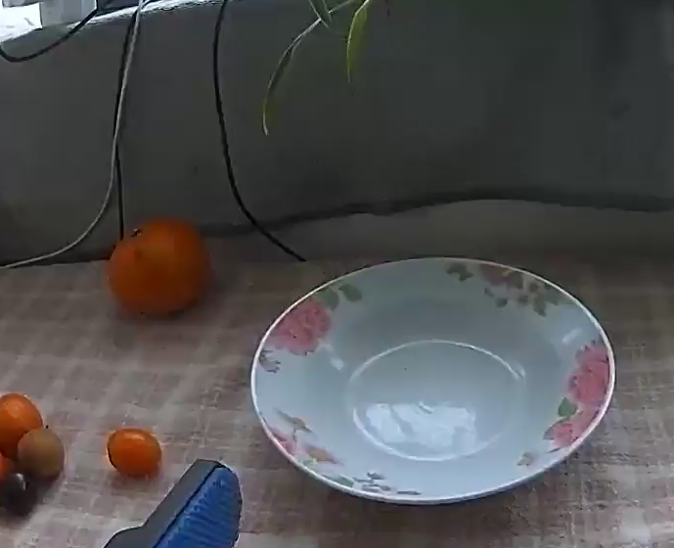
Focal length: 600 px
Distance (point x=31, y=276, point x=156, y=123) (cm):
18.2
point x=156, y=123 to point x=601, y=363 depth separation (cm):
17.7
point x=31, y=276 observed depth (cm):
49.4
